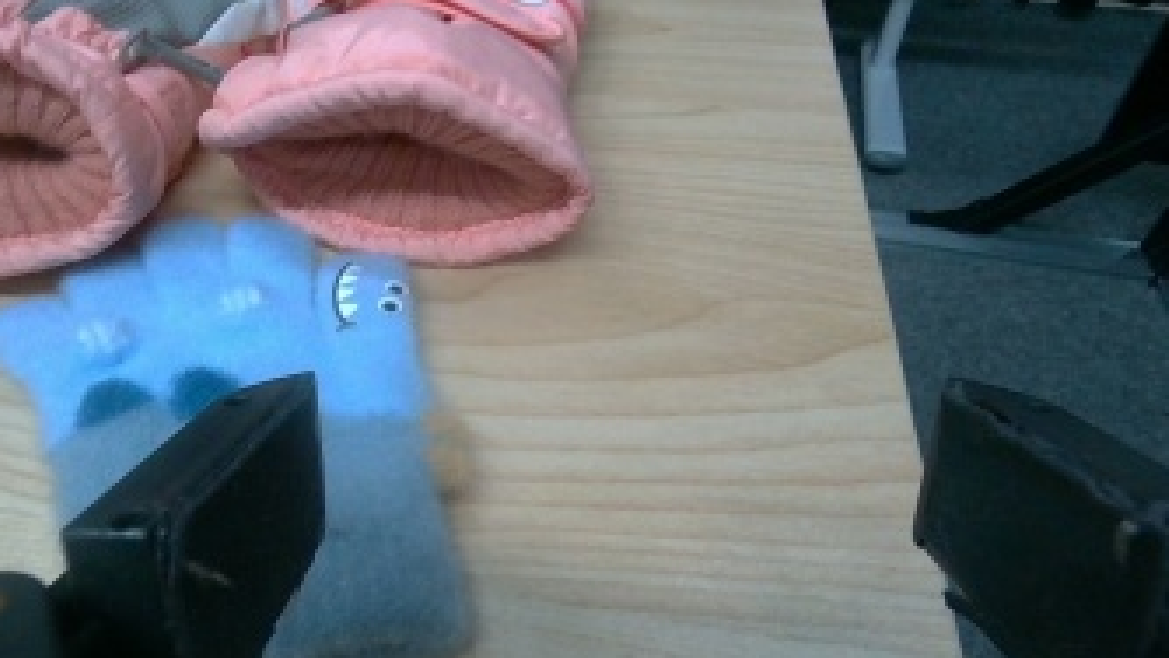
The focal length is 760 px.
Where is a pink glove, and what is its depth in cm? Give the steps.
Location: (393, 131)
Edges: (208, 115), (565, 115)
Apparent size = 565 - 208 = 357 px
Physical size ≈ 8.5 cm
Depth = focal length * physical size / apparent size = 760 * 8.5 / 357 = 18.1 cm
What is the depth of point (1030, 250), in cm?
121.0
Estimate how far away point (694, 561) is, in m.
0.135
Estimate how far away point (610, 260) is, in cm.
19.3
